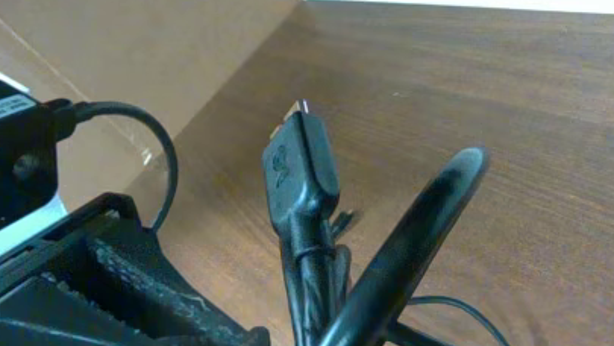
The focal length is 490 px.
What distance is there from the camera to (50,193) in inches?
7.18

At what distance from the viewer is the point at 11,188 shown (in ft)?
0.545

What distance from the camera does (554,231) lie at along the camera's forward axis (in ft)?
1.354

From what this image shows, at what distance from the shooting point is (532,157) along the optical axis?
1.534 ft

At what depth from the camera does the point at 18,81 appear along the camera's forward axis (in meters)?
0.688

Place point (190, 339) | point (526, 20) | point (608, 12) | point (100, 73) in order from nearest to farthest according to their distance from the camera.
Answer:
1. point (190, 339)
2. point (608, 12)
3. point (526, 20)
4. point (100, 73)

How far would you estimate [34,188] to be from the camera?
174 mm

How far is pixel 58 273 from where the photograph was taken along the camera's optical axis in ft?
0.568

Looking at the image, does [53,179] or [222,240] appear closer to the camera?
[53,179]

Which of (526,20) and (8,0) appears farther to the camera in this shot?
(8,0)

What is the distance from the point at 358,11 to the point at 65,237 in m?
0.703

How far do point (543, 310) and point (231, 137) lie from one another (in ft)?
1.696

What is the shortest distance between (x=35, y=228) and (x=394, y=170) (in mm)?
418

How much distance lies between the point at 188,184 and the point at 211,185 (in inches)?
2.09

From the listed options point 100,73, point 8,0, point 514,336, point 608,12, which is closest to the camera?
point 514,336

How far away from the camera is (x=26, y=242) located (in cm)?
18.0

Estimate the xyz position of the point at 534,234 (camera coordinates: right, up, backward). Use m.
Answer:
(0.195, -0.053, -0.420)

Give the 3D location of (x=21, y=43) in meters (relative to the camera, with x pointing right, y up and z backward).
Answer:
(-0.393, 0.179, -0.678)

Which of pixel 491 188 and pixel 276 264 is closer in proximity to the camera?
pixel 491 188

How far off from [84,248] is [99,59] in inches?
25.13

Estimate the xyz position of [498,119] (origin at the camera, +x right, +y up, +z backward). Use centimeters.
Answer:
(20.2, 5.7, -51.9)

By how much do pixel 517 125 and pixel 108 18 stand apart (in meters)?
0.592

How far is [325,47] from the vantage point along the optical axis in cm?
78.7
